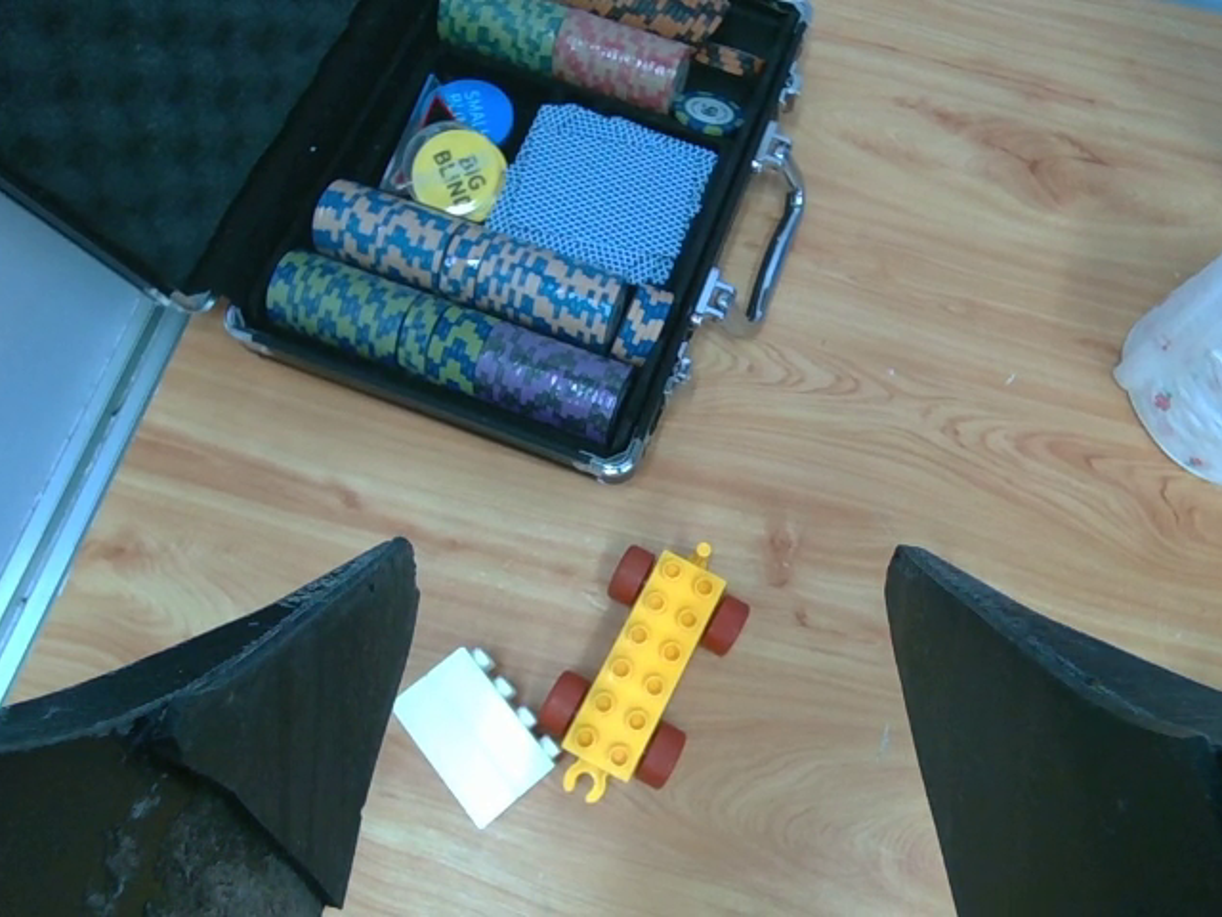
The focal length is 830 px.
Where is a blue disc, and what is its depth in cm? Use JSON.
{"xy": [478, 104], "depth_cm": 45.1}
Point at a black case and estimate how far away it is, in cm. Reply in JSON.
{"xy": [168, 119], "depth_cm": 36.1}
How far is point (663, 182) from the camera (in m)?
0.43
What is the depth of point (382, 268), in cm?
39.6
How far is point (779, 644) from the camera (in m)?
0.39
